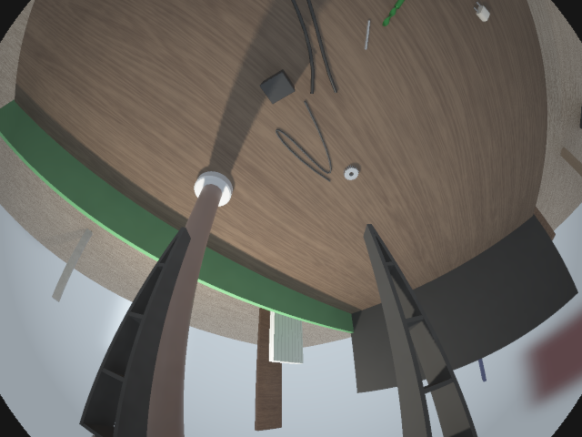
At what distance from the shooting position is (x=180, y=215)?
1.744 feet

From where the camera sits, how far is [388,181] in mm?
460

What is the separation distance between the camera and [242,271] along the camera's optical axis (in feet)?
2.282

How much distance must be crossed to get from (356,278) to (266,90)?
0.729 m

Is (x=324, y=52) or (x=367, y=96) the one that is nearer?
(x=324, y=52)

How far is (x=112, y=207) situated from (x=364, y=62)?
2.193 feet

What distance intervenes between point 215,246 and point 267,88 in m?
0.495

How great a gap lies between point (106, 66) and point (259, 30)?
32.3 cm

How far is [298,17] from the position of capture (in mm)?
223

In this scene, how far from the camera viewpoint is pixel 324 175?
1.479ft

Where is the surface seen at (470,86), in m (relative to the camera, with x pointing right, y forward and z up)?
(0.380, 0.268, 0.280)

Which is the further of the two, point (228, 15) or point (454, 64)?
point (454, 64)

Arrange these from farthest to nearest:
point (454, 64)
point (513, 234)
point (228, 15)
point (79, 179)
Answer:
point (513, 234) → point (79, 179) → point (454, 64) → point (228, 15)

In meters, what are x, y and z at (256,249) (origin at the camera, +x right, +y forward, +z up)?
(-0.105, 0.642, -0.097)

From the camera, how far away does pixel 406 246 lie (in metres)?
0.648

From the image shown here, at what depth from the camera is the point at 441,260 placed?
740 millimetres

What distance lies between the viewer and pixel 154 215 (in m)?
0.530
